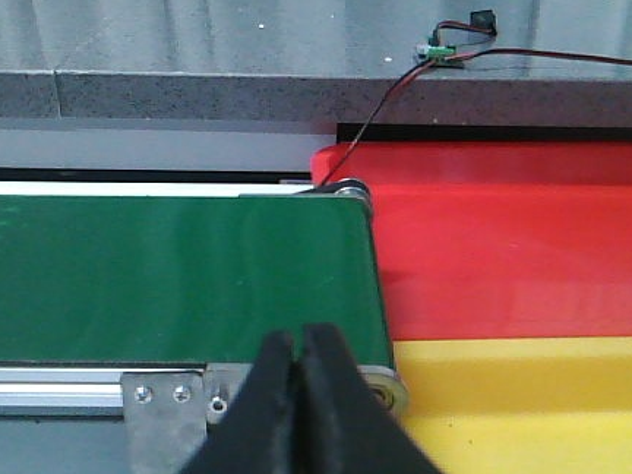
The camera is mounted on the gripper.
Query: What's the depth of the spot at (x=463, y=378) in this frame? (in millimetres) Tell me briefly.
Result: The z-distance from the camera to the spot at (x=463, y=378) is 364 millimetres.
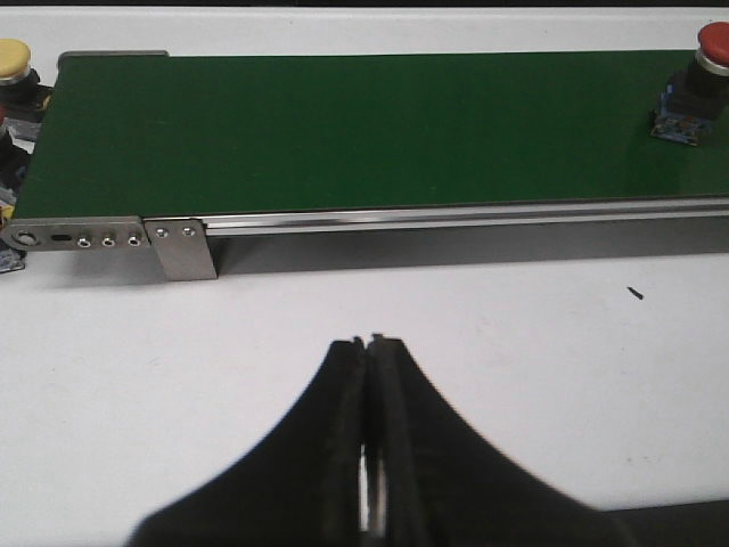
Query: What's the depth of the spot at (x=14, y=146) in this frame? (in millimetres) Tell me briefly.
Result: The z-distance from the camera to the spot at (x=14, y=146) is 392 millimetres.
